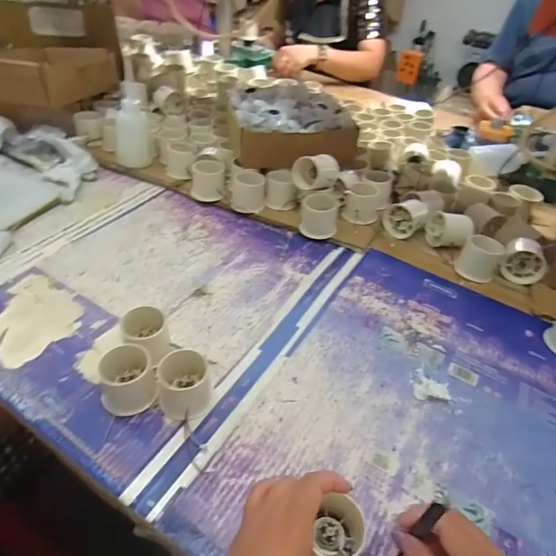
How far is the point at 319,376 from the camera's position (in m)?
0.493

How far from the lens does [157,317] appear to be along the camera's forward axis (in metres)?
0.482

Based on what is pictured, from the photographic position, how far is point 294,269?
1.995 feet

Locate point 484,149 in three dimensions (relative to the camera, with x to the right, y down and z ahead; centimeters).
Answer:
(41.3, -25.8, 84.9)

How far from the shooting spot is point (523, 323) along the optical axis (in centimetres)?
57.3

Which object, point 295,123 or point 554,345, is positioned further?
point 295,123

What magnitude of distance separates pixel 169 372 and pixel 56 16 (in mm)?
855

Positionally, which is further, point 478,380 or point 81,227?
point 81,227

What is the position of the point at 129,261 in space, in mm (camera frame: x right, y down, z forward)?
(-216, -25, 617)

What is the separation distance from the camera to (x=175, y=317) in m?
0.540

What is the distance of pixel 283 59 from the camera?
117.7 cm

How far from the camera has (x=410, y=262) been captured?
65.2cm

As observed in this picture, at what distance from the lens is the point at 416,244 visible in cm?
68.2

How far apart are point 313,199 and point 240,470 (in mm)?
407

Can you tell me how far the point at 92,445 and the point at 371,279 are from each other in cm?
40.4

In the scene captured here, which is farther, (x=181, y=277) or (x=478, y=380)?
(x=181, y=277)

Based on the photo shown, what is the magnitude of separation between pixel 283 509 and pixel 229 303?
0.284 meters

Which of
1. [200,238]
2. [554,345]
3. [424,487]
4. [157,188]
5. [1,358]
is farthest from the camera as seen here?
[157,188]

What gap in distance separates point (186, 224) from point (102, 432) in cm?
36.3

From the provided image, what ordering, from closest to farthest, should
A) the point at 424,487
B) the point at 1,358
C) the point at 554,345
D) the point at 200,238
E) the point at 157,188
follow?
1. the point at 424,487
2. the point at 1,358
3. the point at 554,345
4. the point at 200,238
5. the point at 157,188

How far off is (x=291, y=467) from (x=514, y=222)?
520 millimetres

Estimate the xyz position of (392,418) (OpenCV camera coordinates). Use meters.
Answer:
(0.123, 0.151, 0.457)

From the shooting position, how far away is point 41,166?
79.4 cm
